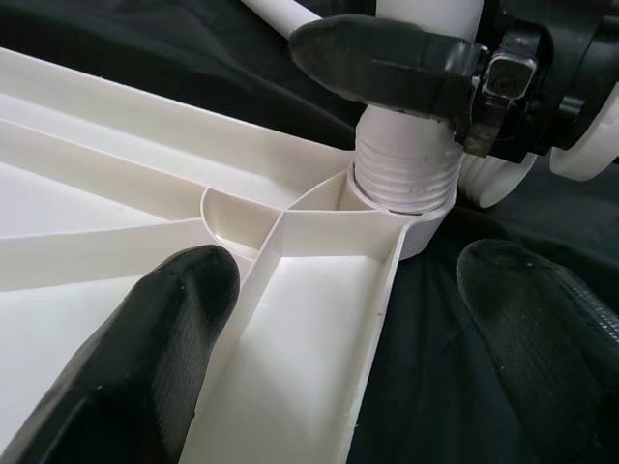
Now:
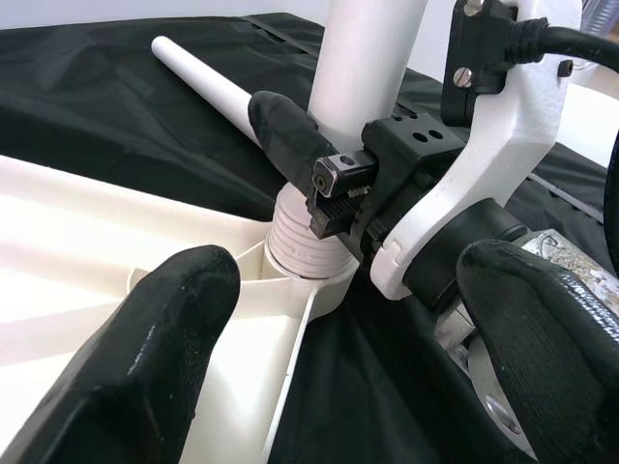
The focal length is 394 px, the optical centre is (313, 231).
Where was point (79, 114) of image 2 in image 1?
[144, 34]
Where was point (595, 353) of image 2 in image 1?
on the gripper
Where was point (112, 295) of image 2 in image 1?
[181, 206]
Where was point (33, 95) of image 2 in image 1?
[98, 14]
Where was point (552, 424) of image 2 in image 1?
on the gripper
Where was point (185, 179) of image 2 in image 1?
[253, 101]
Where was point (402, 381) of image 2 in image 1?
hidden
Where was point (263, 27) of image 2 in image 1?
out of view
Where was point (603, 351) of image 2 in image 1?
on the gripper
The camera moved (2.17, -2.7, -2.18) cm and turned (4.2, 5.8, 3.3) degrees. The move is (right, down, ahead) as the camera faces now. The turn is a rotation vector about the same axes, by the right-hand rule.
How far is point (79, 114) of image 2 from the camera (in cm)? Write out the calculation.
Match in image 1: (144, 34)
Lens distortion: small
Without the rotation = (144, 34) rotated by (-4.2, -5.8, -3.3) degrees = (90, 71)
Parallax in y = 71 - 114 = -43 px
Pixels from centre = 71 - 231 = -160 px
Depth = (focal length * move down - pixels from centre * move ahead) / parallax = (394 * (-2.7) - (-160) * (-2.18)) / (-43) = (-1063.8 - 348.8) / (-43) = -1412.6 / (-43) = 32.9 cm
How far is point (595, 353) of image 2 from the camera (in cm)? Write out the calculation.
Match in image 1: it moves with the camera, so can't triangulate
Depth ≈ 6.0 cm
